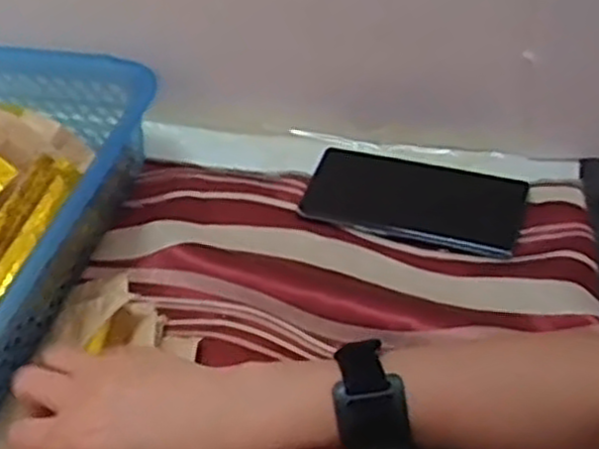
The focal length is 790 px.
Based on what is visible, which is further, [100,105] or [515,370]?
[100,105]

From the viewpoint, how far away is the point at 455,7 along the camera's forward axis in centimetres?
54.0

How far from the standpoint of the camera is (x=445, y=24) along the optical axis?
561 millimetres

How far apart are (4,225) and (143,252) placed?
0.11 metres

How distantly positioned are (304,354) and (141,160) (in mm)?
209

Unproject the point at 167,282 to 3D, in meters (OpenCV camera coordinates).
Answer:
(-0.093, 0.040, 0.561)

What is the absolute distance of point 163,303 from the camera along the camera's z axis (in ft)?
1.80

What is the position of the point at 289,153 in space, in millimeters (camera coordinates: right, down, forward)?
(-8, -57, 636)

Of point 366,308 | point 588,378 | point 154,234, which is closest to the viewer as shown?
point 588,378

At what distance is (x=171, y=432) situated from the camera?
0.40m

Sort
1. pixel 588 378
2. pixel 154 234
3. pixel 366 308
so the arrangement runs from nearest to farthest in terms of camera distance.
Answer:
pixel 588 378 → pixel 366 308 → pixel 154 234

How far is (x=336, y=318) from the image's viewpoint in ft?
1.71

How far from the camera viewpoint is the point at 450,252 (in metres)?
0.55

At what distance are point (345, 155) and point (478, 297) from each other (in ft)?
0.52

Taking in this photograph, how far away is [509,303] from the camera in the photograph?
1.690ft

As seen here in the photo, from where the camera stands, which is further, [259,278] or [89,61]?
[89,61]

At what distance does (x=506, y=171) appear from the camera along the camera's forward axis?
594 mm

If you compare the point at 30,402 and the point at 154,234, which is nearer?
the point at 30,402

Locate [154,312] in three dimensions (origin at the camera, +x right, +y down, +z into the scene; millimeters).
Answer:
(-96, 58, 527)

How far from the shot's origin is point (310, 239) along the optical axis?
0.57 m

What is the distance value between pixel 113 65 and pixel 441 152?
0.26 metres

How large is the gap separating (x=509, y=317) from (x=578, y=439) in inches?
4.14

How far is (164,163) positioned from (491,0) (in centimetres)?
28.7
